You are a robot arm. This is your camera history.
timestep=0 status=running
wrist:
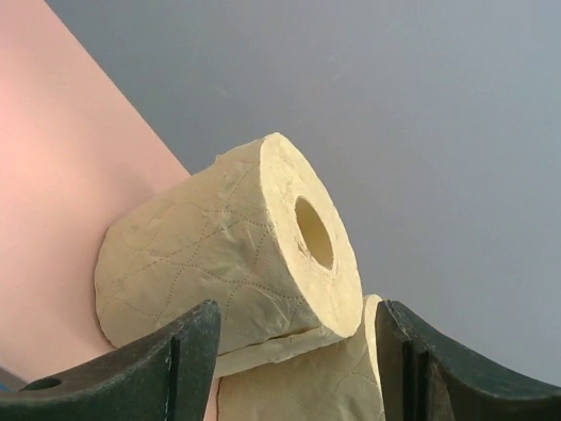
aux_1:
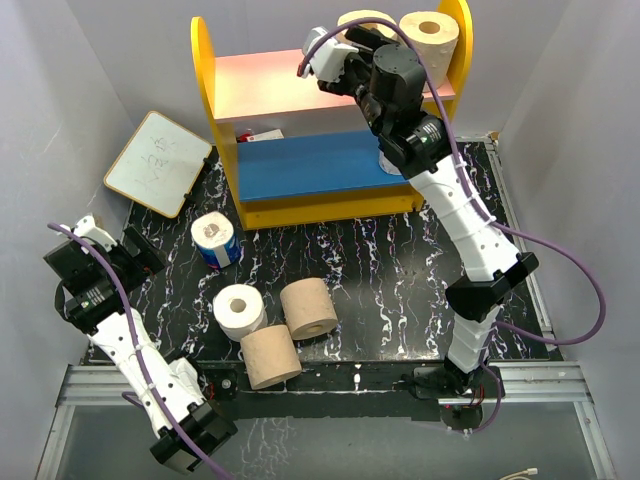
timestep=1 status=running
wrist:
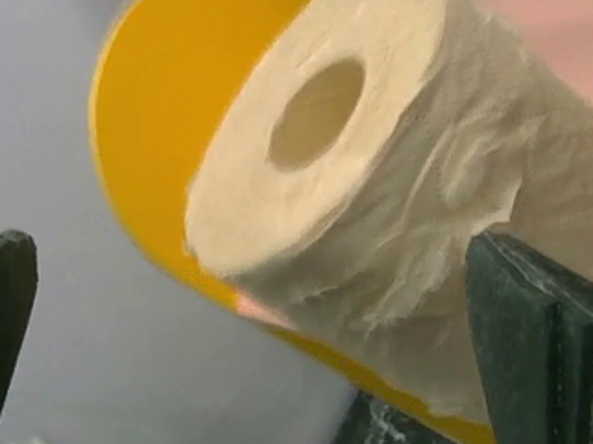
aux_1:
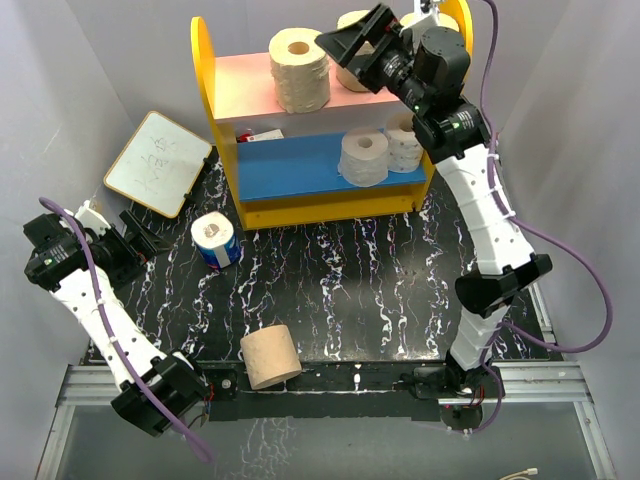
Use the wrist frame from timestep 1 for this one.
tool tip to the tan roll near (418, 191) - 4cm.
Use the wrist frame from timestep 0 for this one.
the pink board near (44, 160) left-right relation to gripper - Left.
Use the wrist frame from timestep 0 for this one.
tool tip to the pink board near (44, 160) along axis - 10cm.
